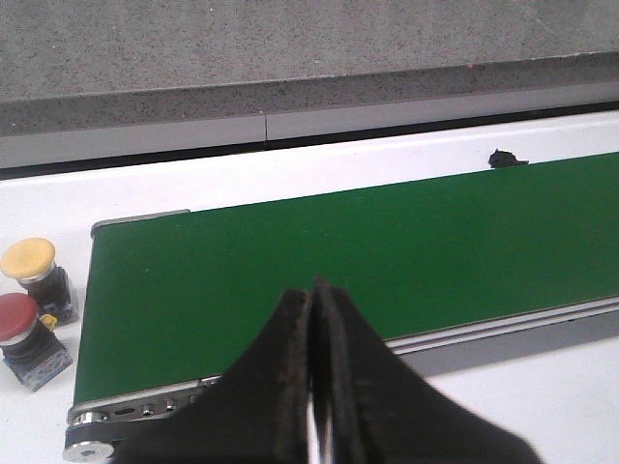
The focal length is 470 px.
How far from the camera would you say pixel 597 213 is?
40.6 centimetres

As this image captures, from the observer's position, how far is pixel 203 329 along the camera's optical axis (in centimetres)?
32.5

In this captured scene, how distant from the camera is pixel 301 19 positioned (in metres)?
0.607

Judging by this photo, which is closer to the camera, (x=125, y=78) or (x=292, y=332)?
(x=292, y=332)

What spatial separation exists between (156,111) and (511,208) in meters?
0.363

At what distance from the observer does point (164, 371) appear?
0.303m

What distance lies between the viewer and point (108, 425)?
11.09 inches

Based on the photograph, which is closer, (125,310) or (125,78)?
(125,310)

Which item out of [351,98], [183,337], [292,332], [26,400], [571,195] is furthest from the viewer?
[351,98]

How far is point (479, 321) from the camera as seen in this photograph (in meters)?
0.335

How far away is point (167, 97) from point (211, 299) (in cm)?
24.8

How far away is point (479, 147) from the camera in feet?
1.917

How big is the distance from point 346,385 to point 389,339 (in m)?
0.264

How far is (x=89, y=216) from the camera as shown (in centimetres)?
48.9

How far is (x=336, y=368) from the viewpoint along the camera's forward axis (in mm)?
81

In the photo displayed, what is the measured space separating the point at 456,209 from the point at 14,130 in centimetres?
44.4

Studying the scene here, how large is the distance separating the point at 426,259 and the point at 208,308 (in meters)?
0.169

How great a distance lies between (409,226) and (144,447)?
356mm

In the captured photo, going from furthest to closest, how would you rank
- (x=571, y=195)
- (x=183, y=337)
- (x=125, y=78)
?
(x=125, y=78) → (x=571, y=195) → (x=183, y=337)

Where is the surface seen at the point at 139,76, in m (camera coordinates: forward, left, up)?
(0.501, 0.179, 0.140)

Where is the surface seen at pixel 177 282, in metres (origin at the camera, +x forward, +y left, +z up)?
(0.352, 0.098, -0.053)

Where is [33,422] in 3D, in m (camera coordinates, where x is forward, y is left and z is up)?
(0.344, 0.200, -0.153)

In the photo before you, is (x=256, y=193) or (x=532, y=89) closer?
(x=256, y=193)
